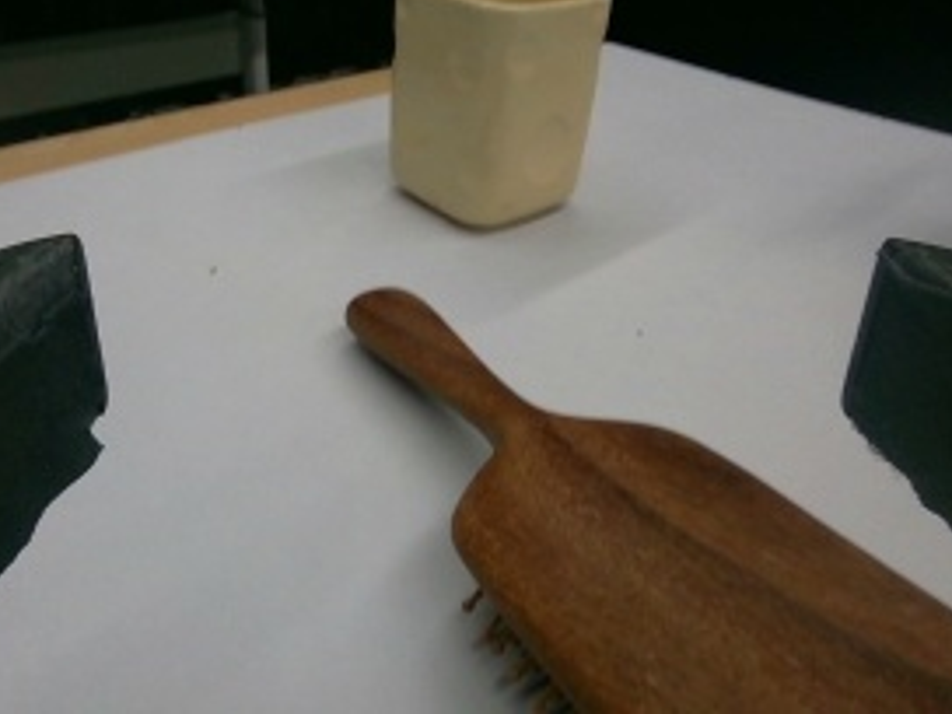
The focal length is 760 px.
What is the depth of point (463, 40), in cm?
33.5
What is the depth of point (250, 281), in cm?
33.1
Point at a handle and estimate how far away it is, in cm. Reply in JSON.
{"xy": [397, 323], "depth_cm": 27.2}
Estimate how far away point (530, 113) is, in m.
0.351
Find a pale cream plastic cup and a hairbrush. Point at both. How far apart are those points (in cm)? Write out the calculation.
Pale cream plastic cup: at (498, 22), depth ≈ 32.2 cm
Hairbrush: at (684, 600), depth ≈ 17.1 cm
Difference in the image plane ≈ 18.6 cm
Depth difference = 32.2 − 17.1 = 15.1 cm
Distance = √(difference in the image plane² + depth difference²) = √(18.6² + 15.1²) = 24.0 cm
